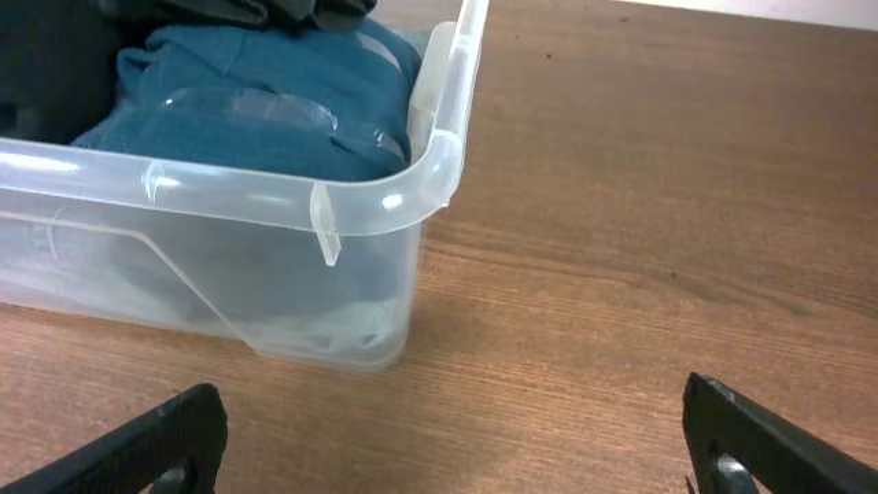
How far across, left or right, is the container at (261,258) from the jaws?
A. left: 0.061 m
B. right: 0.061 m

A.

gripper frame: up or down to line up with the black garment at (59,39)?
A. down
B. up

B.

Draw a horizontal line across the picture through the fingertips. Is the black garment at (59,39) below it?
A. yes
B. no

B.

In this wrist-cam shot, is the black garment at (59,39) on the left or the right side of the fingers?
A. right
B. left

B.

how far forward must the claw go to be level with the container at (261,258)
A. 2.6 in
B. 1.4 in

A.

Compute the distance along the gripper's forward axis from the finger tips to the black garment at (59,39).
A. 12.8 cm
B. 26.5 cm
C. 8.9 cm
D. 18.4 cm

A.

